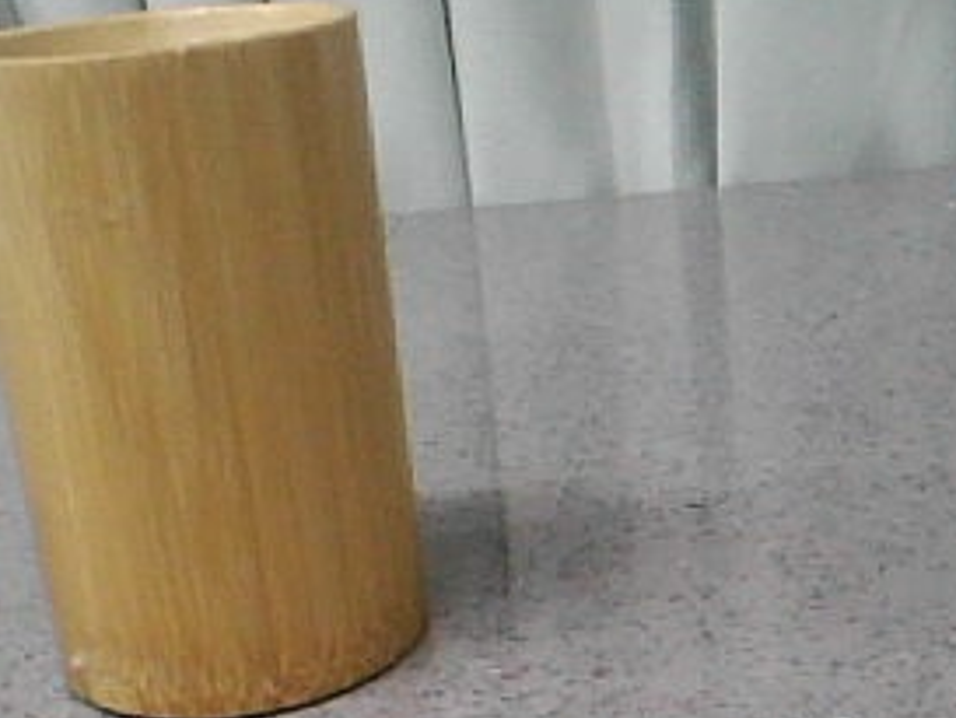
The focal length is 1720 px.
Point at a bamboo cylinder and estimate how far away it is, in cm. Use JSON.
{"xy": [169, 162], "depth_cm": 30.5}
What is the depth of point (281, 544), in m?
0.34
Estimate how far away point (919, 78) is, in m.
0.73
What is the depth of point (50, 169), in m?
0.31
